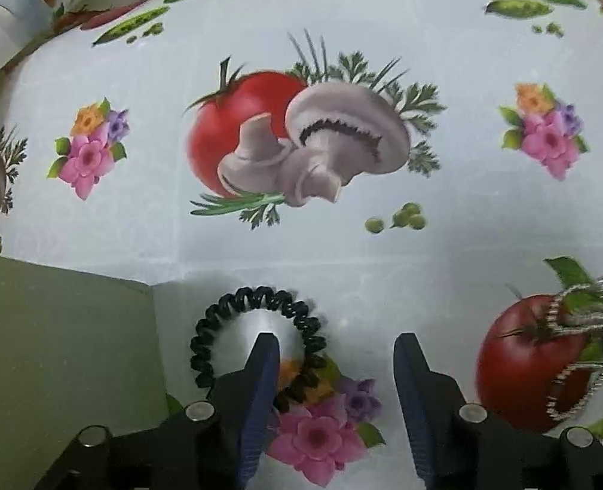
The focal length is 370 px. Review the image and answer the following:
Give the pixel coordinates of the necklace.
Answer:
(579, 316)

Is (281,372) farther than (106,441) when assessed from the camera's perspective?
Yes

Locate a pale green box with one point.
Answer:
(12, 382)

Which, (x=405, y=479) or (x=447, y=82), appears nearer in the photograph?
(x=405, y=479)

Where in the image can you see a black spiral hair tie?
(227, 316)

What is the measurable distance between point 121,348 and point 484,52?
0.220 meters

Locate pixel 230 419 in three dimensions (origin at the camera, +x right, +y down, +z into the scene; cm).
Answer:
(-1.8, 4.2, 8.1)

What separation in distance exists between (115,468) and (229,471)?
27 mm

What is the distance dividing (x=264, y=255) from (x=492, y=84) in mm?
142

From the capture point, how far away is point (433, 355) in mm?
138

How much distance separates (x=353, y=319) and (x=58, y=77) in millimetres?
235

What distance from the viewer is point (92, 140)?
171mm

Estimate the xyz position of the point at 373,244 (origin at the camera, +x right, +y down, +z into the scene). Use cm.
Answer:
(2.9, 0.0, 14.7)

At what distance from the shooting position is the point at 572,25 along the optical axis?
0.159 metres

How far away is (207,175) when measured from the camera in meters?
0.159

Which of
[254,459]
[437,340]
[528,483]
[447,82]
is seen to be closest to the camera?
[528,483]

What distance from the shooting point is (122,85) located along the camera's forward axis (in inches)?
6.88

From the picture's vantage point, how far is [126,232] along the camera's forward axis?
0.159 meters

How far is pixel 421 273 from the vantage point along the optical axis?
5.68 inches

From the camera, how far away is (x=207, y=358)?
143 mm

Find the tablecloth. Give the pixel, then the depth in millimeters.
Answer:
(460, 214), 148 millimeters
